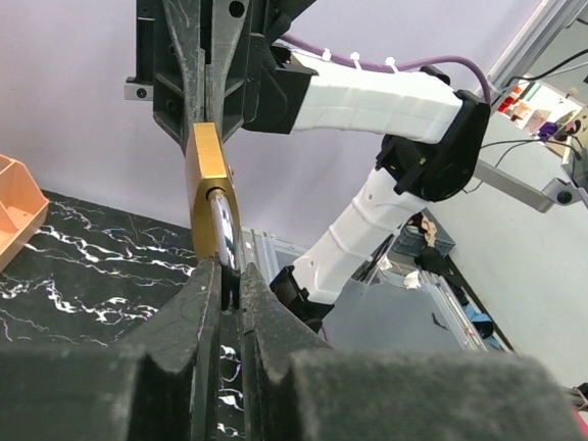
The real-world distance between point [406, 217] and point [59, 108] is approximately 562 mm.
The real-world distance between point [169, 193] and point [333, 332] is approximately 394 mm.
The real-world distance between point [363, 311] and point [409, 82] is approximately 552 mm.
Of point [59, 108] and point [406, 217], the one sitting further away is point [59, 108].
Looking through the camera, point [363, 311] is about 900 mm away.
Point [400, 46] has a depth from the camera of 742 mm.
